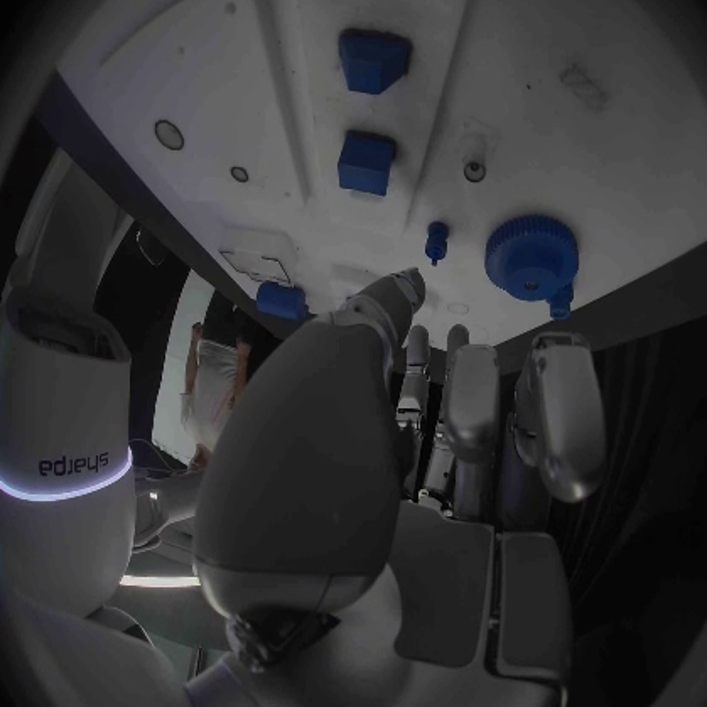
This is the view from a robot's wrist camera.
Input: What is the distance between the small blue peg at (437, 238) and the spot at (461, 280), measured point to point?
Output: About 5.8 cm.
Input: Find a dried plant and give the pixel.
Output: I don't see a dried plant.
